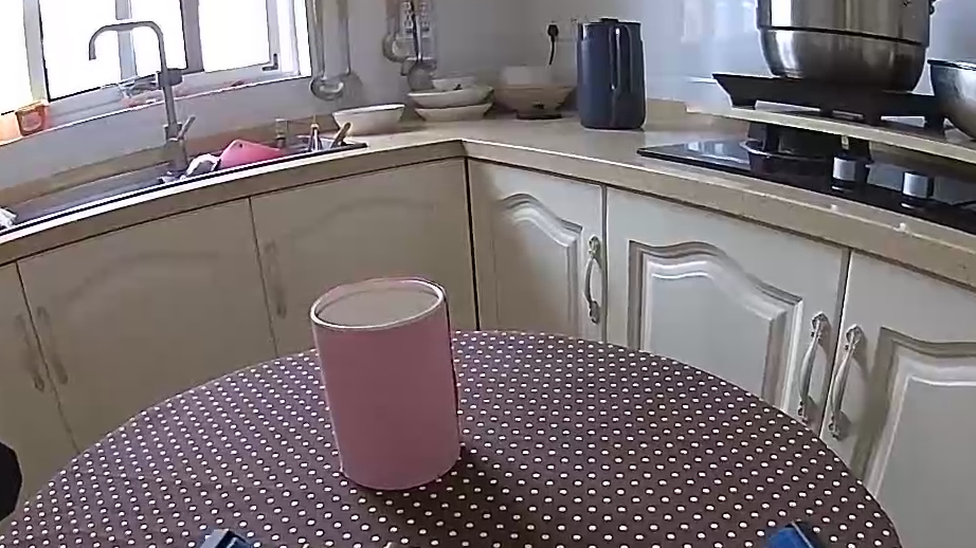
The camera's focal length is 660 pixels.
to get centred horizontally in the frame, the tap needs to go right.
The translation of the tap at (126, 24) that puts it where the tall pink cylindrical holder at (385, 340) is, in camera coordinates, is 76.9 centimetres to the right, 70.1 centimetres down and 75.8 centimetres back.
